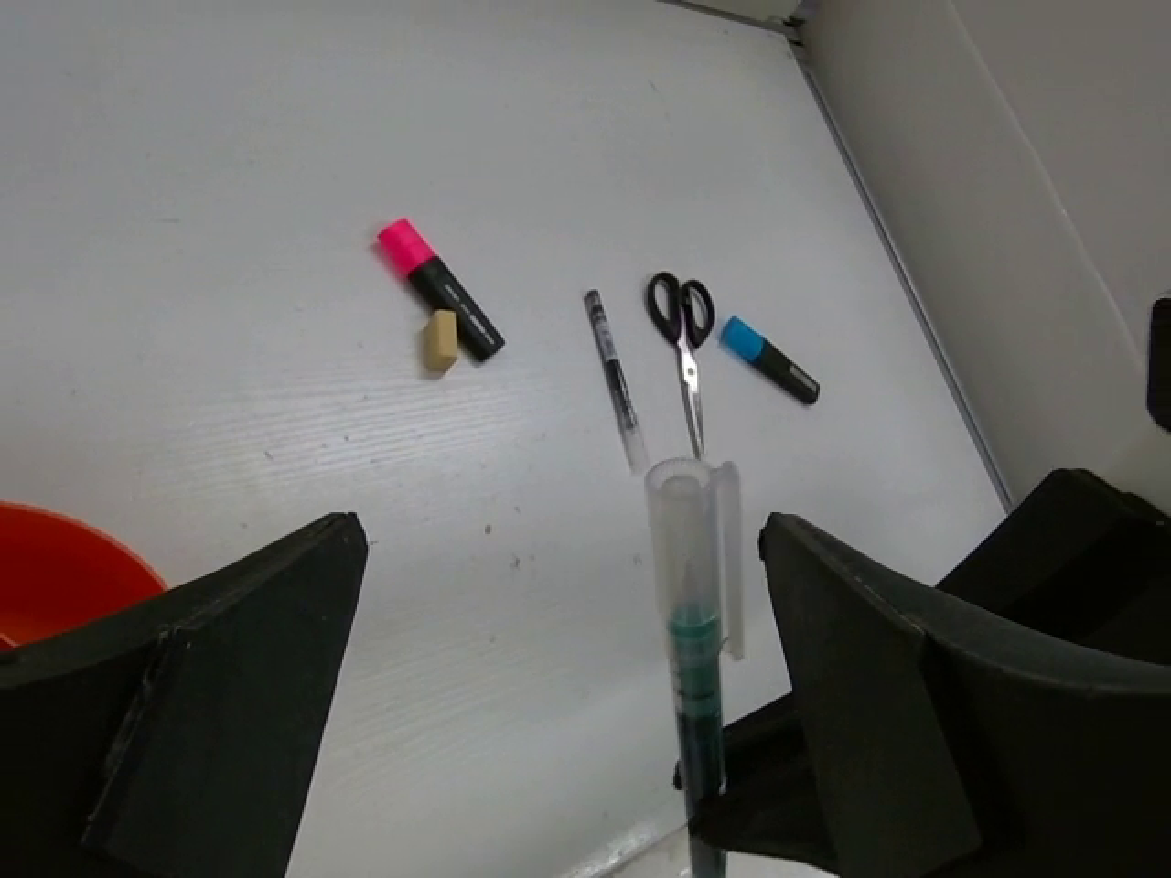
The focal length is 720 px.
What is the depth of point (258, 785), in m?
0.102
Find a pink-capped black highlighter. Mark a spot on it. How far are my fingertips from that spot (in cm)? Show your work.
Where the fingertips would meet: pixel (562, 527), depth ≈ 14.9 cm
Pink-capped black highlighter: pixel (421, 266), depth ≈ 45.6 cm
Forward = object depth - fingertip depth = 45.6 - 14.9 = 30.7 cm
Right of the fingertips ≈ -10.2 cm
Down from the fingertips ≈ -13.3 cm
Total distance = sqrt(forward^2 + right^2 + down^2) = sqrt(30.7^2 + (-10.2)^2 + (-13.3)^2) = 35.0 cm
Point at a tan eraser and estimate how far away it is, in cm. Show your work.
Position in the image: (441, 346)
Edges: (441, 310), (441, 372)
Size in pixels = 372 - 310 = 62 px
Real size ≈ 3.9 cm
Depth = focal length * real size / size in pixels = 720 * 3.9 / 62 = 45.3 cm
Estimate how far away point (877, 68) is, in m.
0.842
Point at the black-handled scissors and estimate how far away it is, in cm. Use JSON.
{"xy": [685, 321], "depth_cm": 58.1}
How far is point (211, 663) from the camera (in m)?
0.089
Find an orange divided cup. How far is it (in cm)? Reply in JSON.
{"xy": [66, 575], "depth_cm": 27.6}
